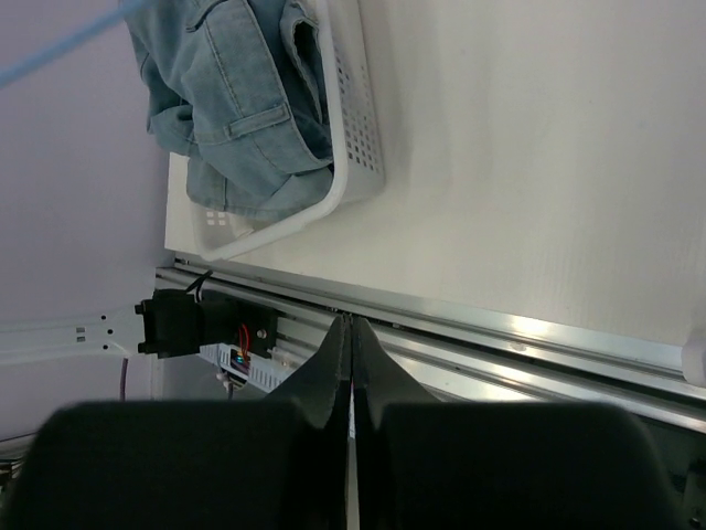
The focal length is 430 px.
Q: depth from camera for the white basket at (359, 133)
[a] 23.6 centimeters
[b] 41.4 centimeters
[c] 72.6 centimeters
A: b
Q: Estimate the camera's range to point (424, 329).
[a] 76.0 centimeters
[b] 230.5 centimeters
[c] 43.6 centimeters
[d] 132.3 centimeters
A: c
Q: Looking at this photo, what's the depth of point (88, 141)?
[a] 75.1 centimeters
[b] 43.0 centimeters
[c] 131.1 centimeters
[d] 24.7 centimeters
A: a
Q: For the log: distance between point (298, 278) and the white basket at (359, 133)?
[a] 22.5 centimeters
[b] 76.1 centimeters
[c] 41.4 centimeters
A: a
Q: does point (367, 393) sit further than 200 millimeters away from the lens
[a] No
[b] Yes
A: a
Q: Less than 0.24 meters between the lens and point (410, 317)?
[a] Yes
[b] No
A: b
